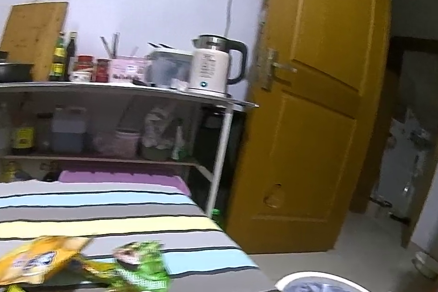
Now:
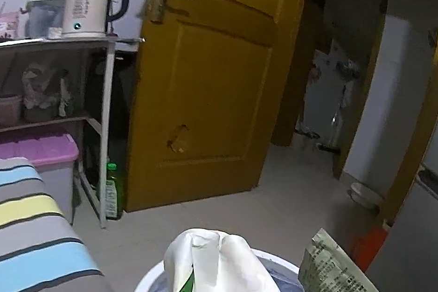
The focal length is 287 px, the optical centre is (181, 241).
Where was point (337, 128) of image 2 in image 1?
[408, 197]
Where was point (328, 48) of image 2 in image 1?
[403, 117]
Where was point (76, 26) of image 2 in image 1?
[203, 84]
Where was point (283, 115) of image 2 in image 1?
[361, 183]
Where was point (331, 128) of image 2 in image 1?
[403, 197]
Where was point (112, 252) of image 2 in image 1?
hidden
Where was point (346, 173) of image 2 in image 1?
[413, 242]
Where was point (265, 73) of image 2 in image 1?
[350, 143]
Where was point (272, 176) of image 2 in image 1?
[346, 240]
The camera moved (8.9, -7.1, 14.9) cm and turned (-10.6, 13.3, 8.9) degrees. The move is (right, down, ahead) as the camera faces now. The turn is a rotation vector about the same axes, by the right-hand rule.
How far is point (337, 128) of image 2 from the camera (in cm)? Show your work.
Match in image 1: (408, 197)
Lens distortion: too large to triangulate
Estimated depth ~ 302.9 cm
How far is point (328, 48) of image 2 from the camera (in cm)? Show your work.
Match in image 1: (403, 117)
Lens distortion: too large to triangulate
Estimated depth ~ 231.2 cm
